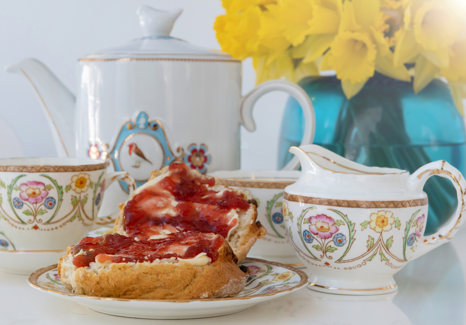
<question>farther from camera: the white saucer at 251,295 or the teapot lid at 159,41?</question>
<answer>That would be the teapot lid.</answer>
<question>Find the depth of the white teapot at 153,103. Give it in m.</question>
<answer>0.617 m, roughly.</answer>
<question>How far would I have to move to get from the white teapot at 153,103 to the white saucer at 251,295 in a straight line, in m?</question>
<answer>0.202 m</answer>
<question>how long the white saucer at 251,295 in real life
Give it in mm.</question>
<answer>156 mm or so.</answer>
